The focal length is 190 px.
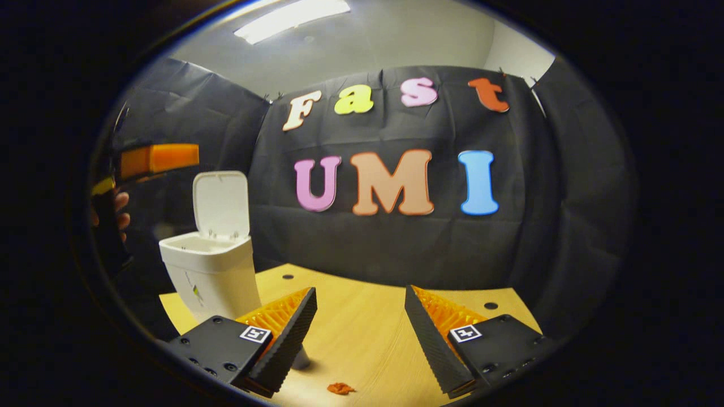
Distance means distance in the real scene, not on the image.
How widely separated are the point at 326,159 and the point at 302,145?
0.241 m

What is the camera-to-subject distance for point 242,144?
1132 mm

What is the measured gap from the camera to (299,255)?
998 millimetres

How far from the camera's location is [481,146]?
0.599m

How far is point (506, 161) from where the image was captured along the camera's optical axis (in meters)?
0.550

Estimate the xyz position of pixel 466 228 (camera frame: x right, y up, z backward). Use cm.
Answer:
(44.3, -3.3, -64.7)

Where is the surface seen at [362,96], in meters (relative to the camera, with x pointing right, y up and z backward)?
(0.040, 0.812, -0.852)

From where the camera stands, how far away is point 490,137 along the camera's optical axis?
571 millimetres

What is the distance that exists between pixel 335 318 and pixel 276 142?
125.3cm

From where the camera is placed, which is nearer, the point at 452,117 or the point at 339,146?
the point at 452,117

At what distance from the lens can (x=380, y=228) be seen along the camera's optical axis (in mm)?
807

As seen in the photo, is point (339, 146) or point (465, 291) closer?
point (465, 291)

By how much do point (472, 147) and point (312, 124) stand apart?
0.906 m

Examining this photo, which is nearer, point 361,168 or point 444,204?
point 444,204

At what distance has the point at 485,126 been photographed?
57.6 centimetres

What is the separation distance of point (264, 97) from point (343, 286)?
1.902 meters

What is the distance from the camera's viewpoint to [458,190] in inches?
25.89
